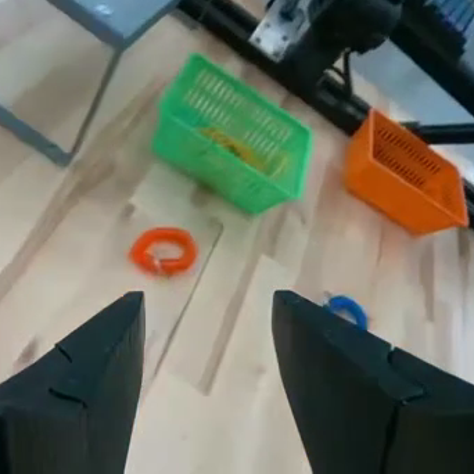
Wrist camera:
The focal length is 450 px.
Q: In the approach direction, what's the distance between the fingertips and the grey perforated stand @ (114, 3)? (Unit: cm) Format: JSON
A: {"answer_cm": 22.2}
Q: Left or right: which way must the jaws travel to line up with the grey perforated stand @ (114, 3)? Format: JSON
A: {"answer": "left"}
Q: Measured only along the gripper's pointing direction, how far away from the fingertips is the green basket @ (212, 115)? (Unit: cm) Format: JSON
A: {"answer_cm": 39.1}
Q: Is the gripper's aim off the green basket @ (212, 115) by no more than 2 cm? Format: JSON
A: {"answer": false}
